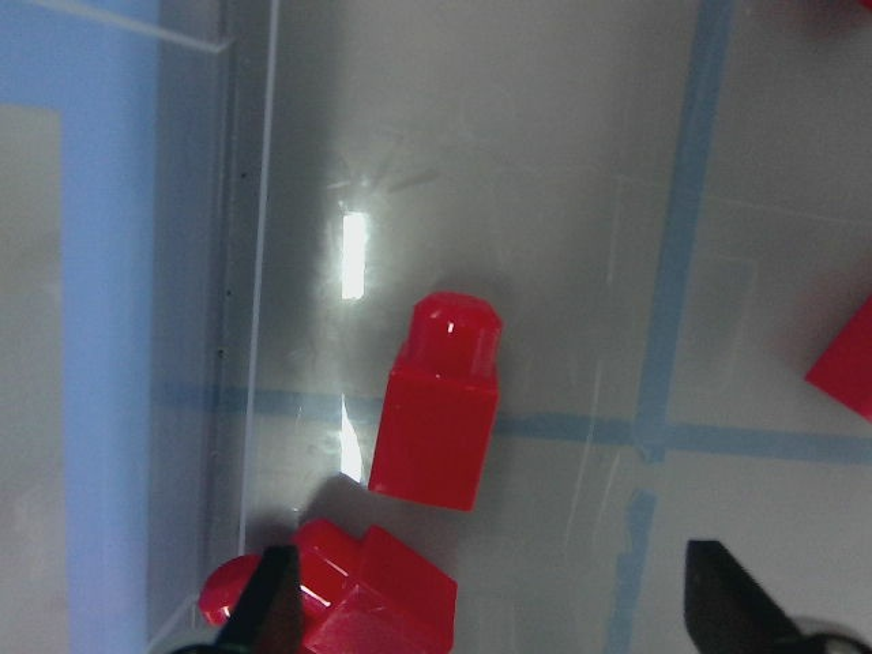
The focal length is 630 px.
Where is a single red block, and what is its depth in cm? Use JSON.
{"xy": [436, 409], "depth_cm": 17.4}
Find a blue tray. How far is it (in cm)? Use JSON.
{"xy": [81, 342], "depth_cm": 15.0}
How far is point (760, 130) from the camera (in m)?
0.187
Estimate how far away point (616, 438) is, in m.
0.214
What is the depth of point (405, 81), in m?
0.188
